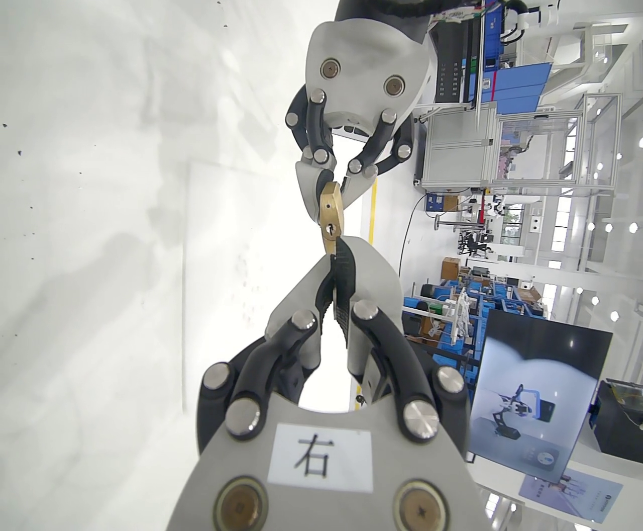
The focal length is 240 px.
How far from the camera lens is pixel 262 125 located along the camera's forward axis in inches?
12.25

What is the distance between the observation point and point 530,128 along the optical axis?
103.62 inches

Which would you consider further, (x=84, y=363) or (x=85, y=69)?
(x=84, y=363)

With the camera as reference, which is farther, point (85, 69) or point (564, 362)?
point (564, 362)

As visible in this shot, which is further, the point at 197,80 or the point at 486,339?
the point at 486,339

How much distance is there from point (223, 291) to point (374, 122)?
0.838 feet

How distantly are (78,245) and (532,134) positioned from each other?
153.13 inches

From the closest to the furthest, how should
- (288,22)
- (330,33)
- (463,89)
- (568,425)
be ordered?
(330,33), (288,22), (568,425), (463,89)

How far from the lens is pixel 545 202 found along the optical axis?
215.75 inches

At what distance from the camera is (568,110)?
229.7 cm

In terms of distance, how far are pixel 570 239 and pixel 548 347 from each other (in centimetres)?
574.0

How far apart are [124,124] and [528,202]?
749.9cm

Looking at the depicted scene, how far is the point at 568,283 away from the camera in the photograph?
5.34 m

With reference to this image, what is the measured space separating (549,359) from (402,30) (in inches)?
96.10

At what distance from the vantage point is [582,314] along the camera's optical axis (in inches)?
221.34

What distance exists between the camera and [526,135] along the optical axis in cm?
266.3

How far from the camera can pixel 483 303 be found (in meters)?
4.77

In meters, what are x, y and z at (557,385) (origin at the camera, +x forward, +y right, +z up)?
(1.664, 1.764, -0.972)

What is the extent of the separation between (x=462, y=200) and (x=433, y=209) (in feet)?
1.67

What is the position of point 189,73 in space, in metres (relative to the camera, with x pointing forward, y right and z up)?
(0.231, -0.140, 0.191)

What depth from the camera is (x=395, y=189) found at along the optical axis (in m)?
2.75

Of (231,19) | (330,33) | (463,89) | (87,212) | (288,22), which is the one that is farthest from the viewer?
(463,89)

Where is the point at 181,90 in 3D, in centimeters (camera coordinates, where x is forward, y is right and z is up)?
(22.8, -14.6, 17.0)
